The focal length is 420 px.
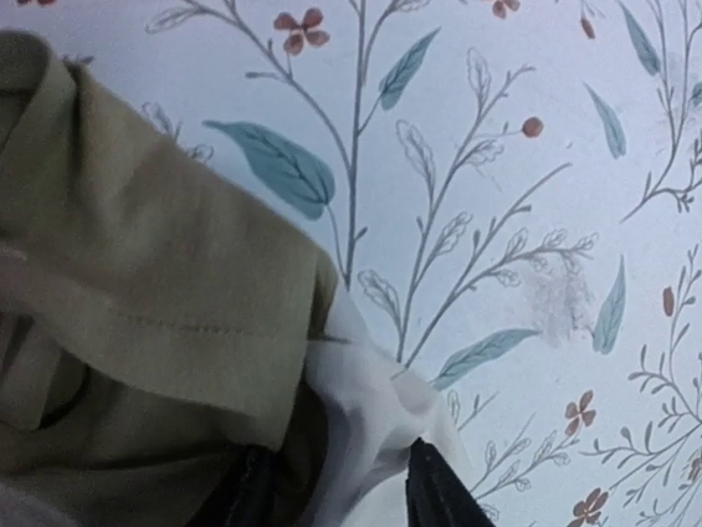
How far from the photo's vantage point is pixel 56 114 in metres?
0.067

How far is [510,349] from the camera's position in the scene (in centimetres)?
11.1

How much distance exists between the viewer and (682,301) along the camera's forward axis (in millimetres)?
127

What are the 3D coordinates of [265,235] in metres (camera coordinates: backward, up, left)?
(-0.074, 0.005, 0.015)

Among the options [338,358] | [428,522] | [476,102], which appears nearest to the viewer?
[428,522]

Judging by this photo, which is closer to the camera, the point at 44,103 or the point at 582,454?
the point at 44,103

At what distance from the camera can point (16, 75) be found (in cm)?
6.8

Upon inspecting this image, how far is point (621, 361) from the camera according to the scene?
0.121 meters

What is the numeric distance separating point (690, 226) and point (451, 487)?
136 mm

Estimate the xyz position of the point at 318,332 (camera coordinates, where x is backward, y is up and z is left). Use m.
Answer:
(-0.084, -0.014, 0.006)

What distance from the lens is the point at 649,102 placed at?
0.119 metres

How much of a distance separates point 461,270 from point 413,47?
60 mm

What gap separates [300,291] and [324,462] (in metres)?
0.041

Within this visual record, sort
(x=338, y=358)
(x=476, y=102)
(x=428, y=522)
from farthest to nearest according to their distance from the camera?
1. (x=476, y=102)
2. (x=338, y=358)
3. (x=428, y=522)

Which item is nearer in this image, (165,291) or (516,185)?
(165,291)

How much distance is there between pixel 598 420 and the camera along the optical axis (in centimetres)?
12.0

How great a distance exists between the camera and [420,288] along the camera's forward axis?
0.343 ft

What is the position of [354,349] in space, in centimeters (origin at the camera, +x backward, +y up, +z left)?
(-8.7, -1.8, -0.1)

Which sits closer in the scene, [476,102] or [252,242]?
[252,242]

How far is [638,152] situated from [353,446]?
0.420ft

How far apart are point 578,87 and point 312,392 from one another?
117 mm

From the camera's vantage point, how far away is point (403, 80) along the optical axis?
0.331 feet
